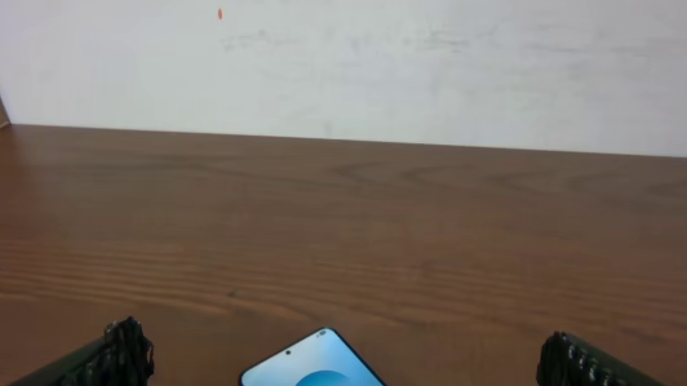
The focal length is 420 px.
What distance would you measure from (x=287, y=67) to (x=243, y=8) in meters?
0.090

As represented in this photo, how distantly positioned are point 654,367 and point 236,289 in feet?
1.024

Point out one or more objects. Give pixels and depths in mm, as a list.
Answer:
- white wall (354, 52): 558 mm

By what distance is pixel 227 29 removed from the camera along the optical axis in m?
0.554

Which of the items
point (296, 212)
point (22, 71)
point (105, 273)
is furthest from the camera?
point (22, 71)

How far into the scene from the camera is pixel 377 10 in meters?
0.533

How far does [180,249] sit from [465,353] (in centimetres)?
26.4

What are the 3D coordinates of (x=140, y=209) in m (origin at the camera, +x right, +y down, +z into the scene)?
(-0.217, 0.018, 0.447)

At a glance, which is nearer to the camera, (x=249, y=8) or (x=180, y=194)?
(x=180, y=194)

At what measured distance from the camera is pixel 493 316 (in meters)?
0.324

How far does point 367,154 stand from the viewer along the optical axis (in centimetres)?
58.0

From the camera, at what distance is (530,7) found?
1.706 feet

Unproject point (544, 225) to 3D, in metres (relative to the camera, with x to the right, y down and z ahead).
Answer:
(0.210, 0.034, 0.437)

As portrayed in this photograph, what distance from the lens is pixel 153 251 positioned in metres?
0.385

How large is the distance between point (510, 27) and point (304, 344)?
0.464 meters

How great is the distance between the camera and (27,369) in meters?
0.271

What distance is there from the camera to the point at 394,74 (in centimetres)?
56.9
